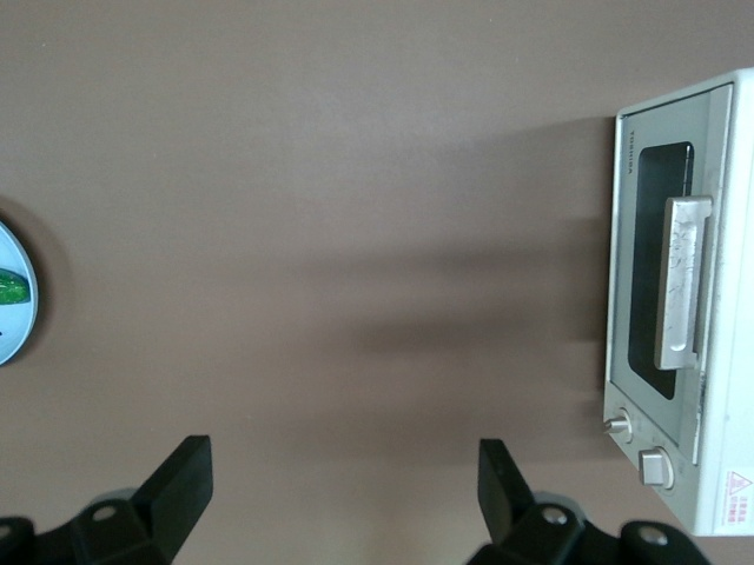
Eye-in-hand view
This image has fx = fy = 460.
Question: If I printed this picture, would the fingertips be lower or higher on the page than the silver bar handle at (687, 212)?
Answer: lower

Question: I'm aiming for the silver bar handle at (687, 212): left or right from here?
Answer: right

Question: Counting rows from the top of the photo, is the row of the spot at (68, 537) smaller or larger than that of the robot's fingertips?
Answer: larger

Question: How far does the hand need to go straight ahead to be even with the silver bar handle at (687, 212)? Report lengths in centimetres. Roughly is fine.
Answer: ~19 cm

